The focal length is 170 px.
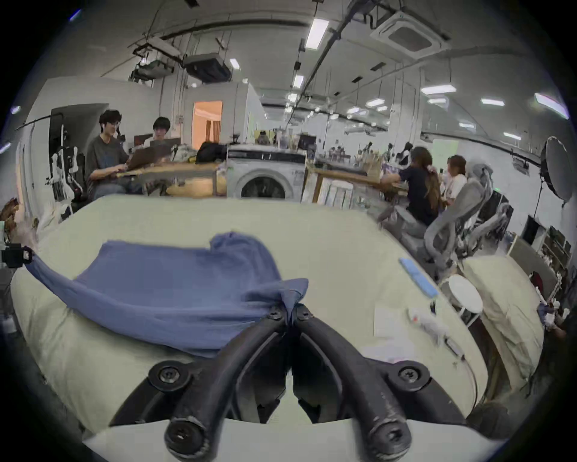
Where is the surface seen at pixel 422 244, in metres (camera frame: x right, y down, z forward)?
(0.948, 0.091, 0.971)

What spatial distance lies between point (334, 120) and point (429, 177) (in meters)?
7.599

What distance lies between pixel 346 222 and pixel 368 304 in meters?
0.517

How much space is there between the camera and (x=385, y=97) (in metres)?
4.829

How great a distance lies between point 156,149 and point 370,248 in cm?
162.0

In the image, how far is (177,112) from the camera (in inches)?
156.00

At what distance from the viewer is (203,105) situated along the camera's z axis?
451.9cm

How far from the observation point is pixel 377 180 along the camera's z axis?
1.240 m

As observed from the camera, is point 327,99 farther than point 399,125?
Yes

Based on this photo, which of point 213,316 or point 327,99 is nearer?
point 213,316

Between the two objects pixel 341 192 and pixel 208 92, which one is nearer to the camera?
pixel 341 192

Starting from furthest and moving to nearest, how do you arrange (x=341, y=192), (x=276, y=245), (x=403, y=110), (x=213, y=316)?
(x=403, y=110), (x=341, y=192), (x=276, y=245), (x=213, y=316)

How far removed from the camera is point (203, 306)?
1.050ft

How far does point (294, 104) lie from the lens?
631.2 cm

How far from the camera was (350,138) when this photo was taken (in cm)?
697.9

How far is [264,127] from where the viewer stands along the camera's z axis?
6704mm

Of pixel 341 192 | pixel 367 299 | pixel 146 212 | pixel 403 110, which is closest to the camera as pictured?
pixel 367 299

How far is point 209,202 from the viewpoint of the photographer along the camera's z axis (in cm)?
88.0

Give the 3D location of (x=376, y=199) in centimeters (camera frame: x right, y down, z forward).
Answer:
(203.5, -72.2, 356.6)

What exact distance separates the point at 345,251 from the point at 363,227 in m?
0.293

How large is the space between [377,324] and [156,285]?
0.543 metres

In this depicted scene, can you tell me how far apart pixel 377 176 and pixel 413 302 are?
1.155 metres

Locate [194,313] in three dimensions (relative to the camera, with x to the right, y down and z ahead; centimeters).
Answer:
(-17.4, 15.3, 26.2)
